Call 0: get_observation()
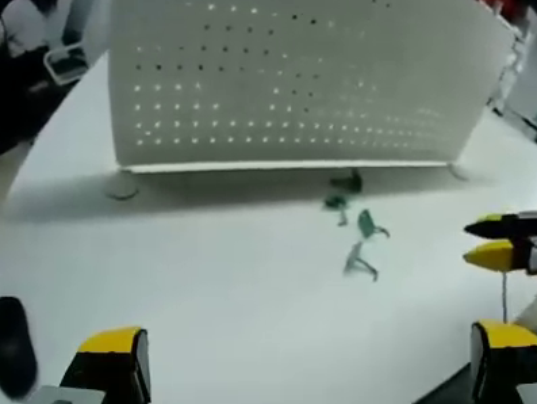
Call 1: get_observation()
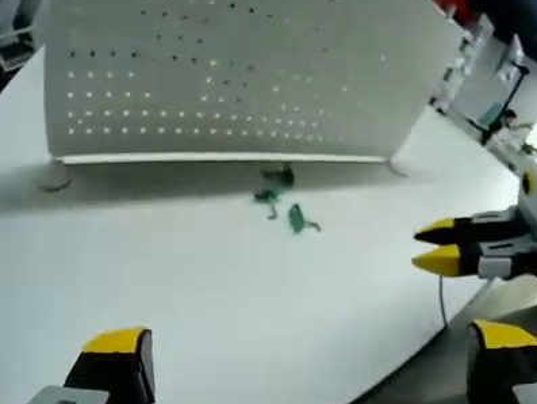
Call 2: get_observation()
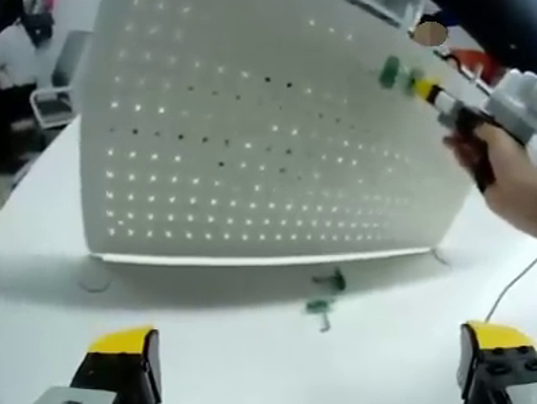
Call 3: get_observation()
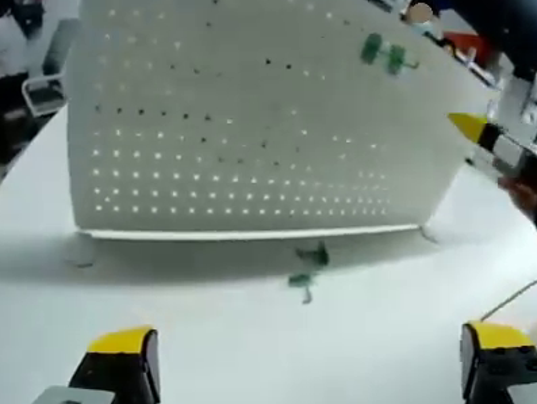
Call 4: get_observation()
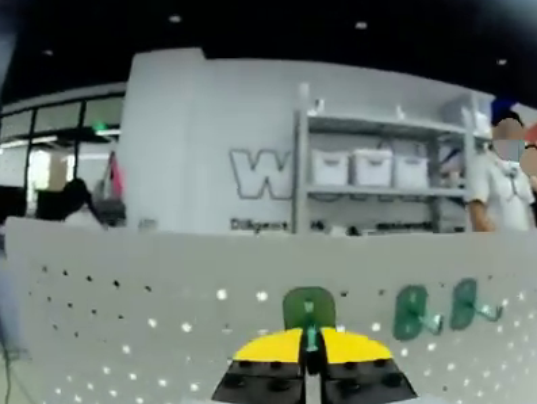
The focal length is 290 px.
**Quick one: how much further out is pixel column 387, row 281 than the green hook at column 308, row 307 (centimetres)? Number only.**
5.0

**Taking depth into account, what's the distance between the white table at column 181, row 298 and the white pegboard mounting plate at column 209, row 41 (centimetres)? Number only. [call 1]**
28.7

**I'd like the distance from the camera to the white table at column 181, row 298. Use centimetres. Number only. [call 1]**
26.1

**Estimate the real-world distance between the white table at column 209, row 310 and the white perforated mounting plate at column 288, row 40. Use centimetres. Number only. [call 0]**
31.9

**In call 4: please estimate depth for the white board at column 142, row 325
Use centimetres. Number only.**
17.7

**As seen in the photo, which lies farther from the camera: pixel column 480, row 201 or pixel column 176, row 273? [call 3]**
pixel column 480, row 201

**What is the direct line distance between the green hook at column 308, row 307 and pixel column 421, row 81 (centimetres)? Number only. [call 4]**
334.9

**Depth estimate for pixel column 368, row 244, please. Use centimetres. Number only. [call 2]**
49.9

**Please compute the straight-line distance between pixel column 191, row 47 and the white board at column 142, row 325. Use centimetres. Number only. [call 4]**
296.8

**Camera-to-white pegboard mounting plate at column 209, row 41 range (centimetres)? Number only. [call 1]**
30.5

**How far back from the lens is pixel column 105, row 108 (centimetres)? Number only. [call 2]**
24.8

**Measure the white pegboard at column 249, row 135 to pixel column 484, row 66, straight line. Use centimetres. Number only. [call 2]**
452.1

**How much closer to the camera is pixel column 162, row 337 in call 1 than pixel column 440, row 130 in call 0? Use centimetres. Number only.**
28.3

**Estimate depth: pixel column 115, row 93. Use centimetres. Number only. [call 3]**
25.8

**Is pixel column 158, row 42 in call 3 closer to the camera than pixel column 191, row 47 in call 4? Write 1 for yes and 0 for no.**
1

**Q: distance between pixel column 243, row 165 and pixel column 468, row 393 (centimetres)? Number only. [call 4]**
259.5

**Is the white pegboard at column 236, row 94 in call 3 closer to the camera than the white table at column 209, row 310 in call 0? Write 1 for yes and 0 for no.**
0

